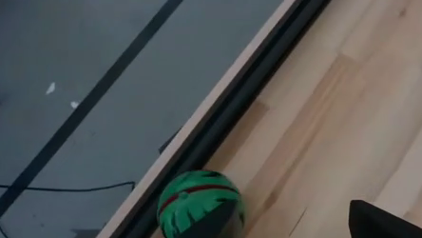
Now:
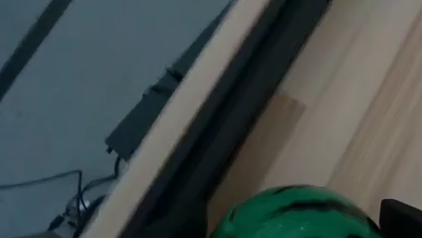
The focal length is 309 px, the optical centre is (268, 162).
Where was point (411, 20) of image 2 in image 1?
[329, 65]
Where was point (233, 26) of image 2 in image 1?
[236, 68]
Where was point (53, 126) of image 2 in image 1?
[117, 144]
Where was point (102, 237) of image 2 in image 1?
[165, 163]
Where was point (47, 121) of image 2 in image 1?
[113, 140]
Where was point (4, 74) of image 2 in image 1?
[84, 103]
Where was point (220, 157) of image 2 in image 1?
[223, 129]
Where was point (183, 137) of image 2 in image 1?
[207, 118]
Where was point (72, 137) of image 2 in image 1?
[131, 154]
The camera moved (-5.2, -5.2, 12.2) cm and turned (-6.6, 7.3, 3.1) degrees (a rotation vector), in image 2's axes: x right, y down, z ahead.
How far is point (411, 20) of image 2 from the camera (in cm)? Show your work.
In image 1: (329, 65)
Lens distortion: small
Without the rotation = (329, 65) rotated by (6.6, -7.3, -3.1) degrees = (284, 24)
Disparity in x = 284 - 411 = -127 px
Pixels from centre = 284 - 268 = 16 px
Depth = (focal length * move right - pixels from centre * move ahead) / disparity = (309 * (-5.2) - 16 * 12.2) / (-127) = (-1606.8 - 195.2) / (-127) = -1802 / (-127) = 14.2 cm
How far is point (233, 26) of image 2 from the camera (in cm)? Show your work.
In image 1: (236, 68)
Lens distortion: small
Without the rotation = (236, 68) rotated by (6.6, -7.3, -3.1) degrees = (187, 28)
Disparity in x = 187 - 233 = -46 px
Pixels from centre = 187 - 268 = -81 px
Depth = (focal length * move right - pixels from centre * move ahead) / disparity = (309 * (-5.2) - (-81) * 12.2) / (-46) = (-1606.8 - (-988.2)) / (-46) = -618.6 / (-46) = 13.4 cm
